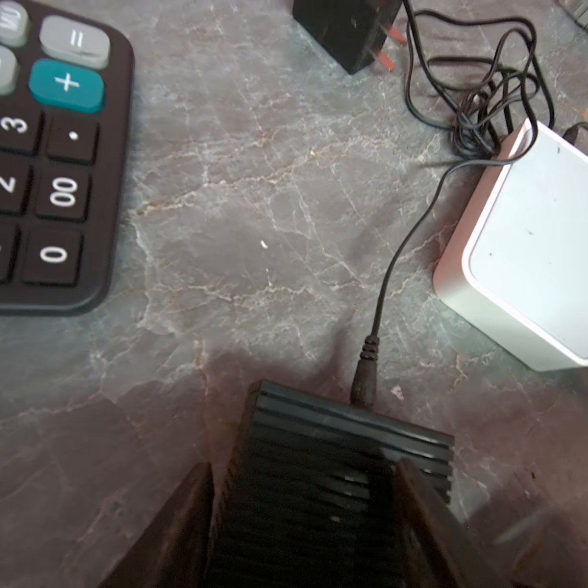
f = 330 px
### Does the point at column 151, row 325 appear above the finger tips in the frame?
Yes.

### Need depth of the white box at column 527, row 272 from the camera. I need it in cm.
14.2 centimeters.

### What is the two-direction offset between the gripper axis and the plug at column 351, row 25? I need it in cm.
2.7 centimeters right, then 12.5 centimeters up.

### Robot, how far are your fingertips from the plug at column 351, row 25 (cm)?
19.4 centimeters.

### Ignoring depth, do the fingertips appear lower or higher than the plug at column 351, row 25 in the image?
Lower.

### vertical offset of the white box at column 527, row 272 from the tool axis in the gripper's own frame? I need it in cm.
3.1 centimeters up.

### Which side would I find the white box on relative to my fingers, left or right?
Right.

